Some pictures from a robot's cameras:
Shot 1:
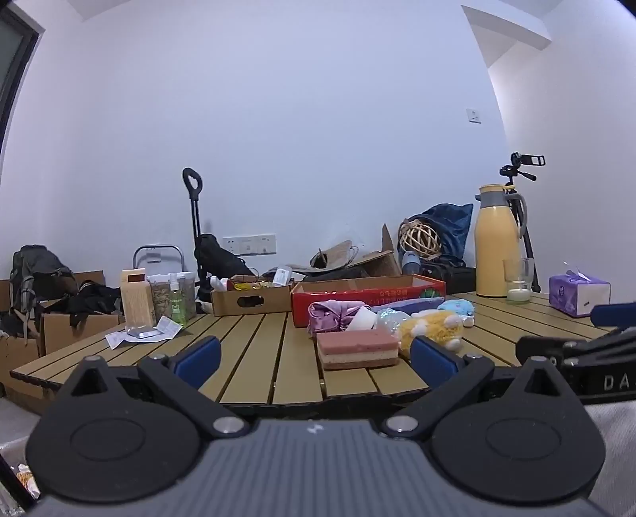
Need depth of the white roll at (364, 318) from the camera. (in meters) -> It's roughly 0.439m from the lens.
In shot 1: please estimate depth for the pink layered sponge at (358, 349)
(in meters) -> 0.355m or so.
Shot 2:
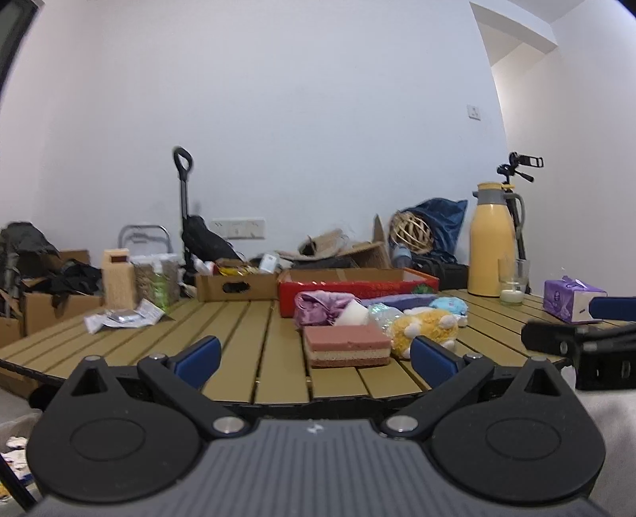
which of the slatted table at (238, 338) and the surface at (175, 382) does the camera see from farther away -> The slatted table at (238, 338).
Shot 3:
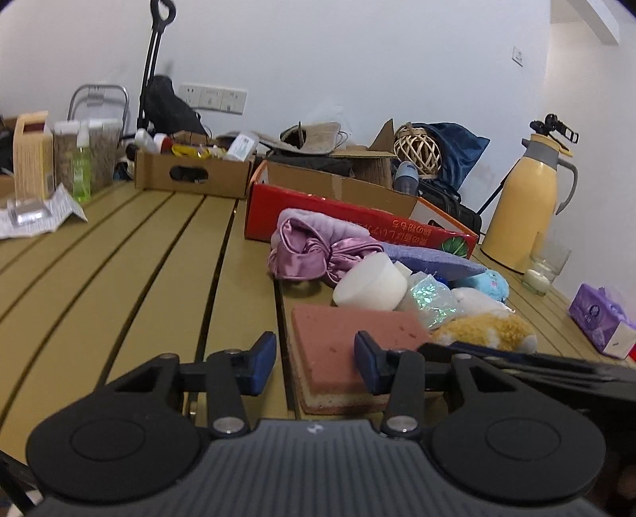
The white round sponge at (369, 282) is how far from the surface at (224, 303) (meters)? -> About 0.118m, straight-line.
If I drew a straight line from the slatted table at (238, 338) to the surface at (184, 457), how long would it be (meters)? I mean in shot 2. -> Just about 0.426m.
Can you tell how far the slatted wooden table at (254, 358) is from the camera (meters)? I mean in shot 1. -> Somewhere near 0.431m.
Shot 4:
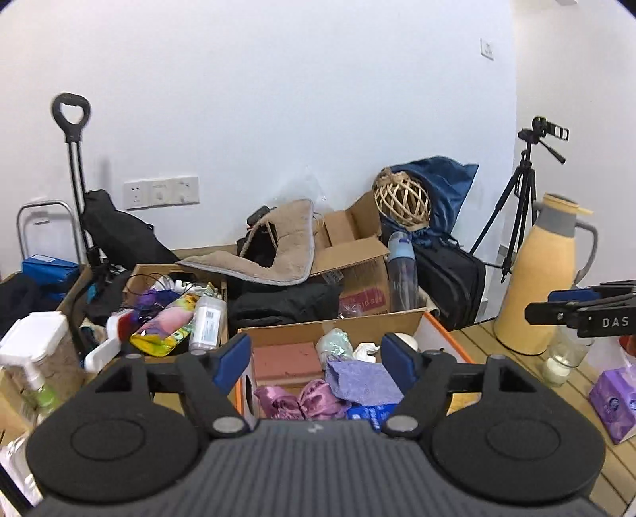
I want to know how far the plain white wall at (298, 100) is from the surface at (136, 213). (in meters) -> Best guess: 0.631m.
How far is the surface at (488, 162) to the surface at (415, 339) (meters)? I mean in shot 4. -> approx 1.022m
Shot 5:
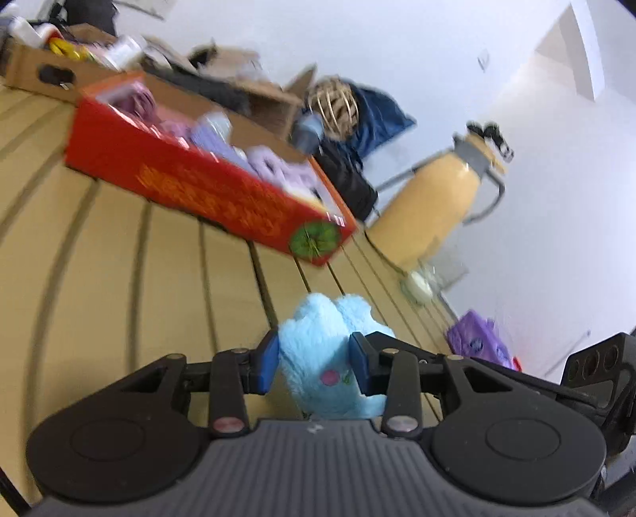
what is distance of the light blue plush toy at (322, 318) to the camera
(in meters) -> Maybe 0.153m.
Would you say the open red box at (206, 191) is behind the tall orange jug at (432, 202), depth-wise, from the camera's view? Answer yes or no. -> no
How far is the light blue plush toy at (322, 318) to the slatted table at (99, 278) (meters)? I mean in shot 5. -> Roughly 0.147m in a straight line.
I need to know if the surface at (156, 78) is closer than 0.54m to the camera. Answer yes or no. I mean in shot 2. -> no
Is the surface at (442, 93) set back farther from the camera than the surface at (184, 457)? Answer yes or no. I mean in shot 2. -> yes
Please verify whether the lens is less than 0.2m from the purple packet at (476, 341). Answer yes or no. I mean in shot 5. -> no
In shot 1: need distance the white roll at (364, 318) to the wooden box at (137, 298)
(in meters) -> I'd say 0.535m.
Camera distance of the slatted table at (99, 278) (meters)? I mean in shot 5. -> Maybe 0.157m.
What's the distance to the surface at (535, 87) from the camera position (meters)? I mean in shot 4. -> About 0.921m.
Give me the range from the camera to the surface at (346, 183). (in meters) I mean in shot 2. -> Its depth is about 1.336m.
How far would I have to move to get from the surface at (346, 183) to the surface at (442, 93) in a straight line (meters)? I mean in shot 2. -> Somewhere around 0.805m.
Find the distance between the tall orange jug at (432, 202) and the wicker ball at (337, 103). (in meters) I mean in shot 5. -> The distance is about 0.546m.
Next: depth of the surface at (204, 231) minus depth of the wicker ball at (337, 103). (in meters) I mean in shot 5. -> Around -0.576m, I think.
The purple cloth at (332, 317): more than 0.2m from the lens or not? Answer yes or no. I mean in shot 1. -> yes
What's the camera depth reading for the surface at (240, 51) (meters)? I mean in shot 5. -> 0.595m.
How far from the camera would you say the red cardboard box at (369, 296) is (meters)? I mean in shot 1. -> Close to 0.585m.
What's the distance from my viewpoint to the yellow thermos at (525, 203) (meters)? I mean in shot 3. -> I'd estimate 0.498m.
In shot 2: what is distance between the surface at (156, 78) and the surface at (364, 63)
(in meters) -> Somewhere around 1.113m.
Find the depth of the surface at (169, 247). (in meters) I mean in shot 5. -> The depth is 0.227m.
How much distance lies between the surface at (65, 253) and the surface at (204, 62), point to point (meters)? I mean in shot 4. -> It comes to 0.787m.
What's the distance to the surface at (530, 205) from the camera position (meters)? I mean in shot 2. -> Its depth is about 2.061m.
